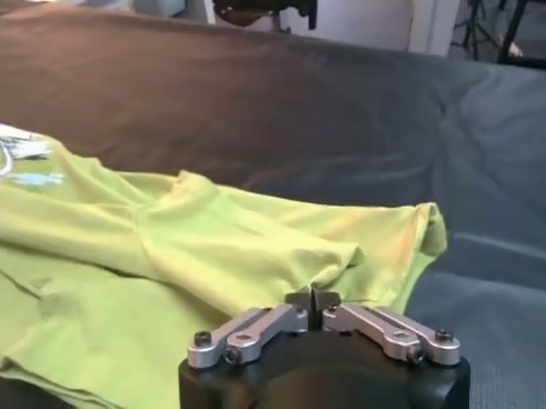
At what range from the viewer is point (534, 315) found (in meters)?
0.229

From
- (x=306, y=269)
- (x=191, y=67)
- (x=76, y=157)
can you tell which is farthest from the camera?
(x=191, y=67)

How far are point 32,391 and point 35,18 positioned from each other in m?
0.705

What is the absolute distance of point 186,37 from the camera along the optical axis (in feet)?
1.913

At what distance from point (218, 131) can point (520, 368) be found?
1.093 feet

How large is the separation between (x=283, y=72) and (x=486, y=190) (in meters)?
0.292

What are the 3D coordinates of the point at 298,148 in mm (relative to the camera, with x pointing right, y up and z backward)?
(26, 56, -369)

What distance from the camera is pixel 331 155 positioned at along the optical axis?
358 millimetres

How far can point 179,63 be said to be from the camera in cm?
52.1

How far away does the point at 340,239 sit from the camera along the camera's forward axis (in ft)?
0.905

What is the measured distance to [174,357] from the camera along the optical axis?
0.243m

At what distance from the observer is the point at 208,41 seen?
1.861 feet

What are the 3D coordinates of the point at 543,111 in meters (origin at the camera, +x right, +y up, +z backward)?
(0.293, 0.101, -0.379)

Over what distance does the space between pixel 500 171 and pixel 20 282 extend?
1.335 ft

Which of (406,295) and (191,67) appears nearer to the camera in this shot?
(406,295)

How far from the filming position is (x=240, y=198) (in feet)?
1.009

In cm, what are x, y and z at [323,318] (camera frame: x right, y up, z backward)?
(2.7, -6.1, -19.5)

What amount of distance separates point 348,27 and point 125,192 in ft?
8.820

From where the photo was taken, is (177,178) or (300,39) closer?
(177,178)

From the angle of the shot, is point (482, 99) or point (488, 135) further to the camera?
point (482, 99)

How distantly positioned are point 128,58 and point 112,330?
43.4cm

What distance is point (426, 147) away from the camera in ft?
1.160

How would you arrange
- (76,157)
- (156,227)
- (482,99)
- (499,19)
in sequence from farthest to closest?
(499,19)
(482,99)
(76,157)
(156,227)
